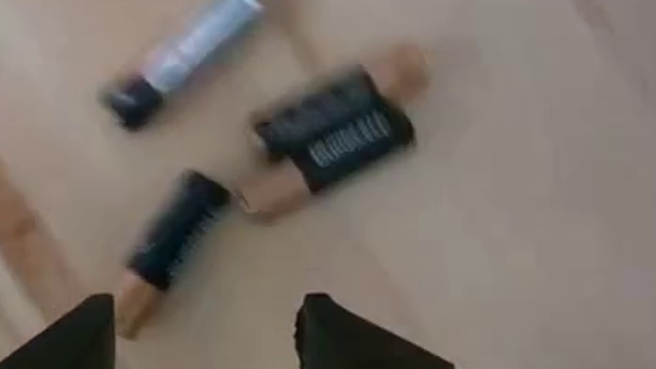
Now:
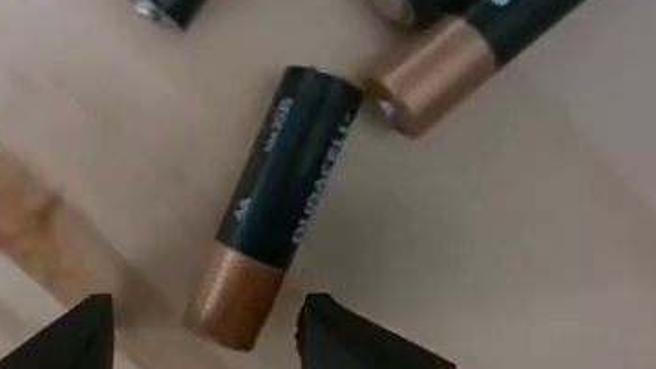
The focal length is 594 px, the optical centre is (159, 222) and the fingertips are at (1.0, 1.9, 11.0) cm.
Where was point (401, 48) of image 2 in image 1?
[258, 173]
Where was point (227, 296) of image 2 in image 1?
[127, 303]
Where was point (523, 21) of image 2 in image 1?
[327, 175]
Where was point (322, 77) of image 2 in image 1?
[206, 180]
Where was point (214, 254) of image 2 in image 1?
[124, 274]
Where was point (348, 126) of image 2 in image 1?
[216, 212]
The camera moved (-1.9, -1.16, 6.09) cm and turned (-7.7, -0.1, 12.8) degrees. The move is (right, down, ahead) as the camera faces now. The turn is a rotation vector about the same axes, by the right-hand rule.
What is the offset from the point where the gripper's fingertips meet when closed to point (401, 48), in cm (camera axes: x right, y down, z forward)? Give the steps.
In image 1: (258, 173)
Lens distortion: small
Without the rotation = (258, 173) rotated by (7.7, 0.1, -12.8) degrees = (239, 70)
Parallax in x = 239 - 401 = -162 px
Pixels from centre = 239 - 159 = 80 px
Depth = (focal length * move right - pixels from centre * move ahead) / parallax = (594 * (-1.9) - 80 * 6.09) / (-162) = (-1128.6 - 487.2) / (-162) = -1615.8 / (-162) = 10.0 cm
Right of the camera = (x - centre x) * depth / focal length = (401 - 159) * 10.0 / 594 = 4.1 cm
Down from the camera = (y - centre y) * depth / focal length = (48 - 222) * 10.0 / 594 = -2.9 cm
Offset = (right, down, depth) - fingertips = (4.1, -2.9, 10.0) - (1.0, 1.9, 11.0) = (3.1, -4.8, -1.0) cm
Between the fingers? no
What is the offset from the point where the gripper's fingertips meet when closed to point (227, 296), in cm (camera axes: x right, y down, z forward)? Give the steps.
In image 1: (127, 303)
Lens distortion: small
Without the rotation = (127, 303) rotated by (7.7, 0.1, -12.8) degrees = (138, 228)
Parallax in x = 138 - 227 = -89 px
Pixels from centre = 138 - 159 = -21 px
Depth = (focal length * move right - pixels from centre * move ahead) / parallax = (594 * (-1.9) - (-21) * 6.09) / (-89) = (-1128.6 - (-127.89)) / (-89) = -1000.71 / (-89) = 11.2 cm
Right of the camera = (x - centre x) * depth / focal length = (227 - 159) * 11.2 / 594 = 1.3 cm
Down from the camera = (y - centre y) * depth / focal length = (296 - 222) * 11.2 / 594 = 1.4 cm
Offset = (right, down, depth) - fingertips = (1.3, 1.4, 11.2) - (1.0, 1.9, 11.0) = (0.3, -0.5, 0.2) cm
Between the fingers? yes
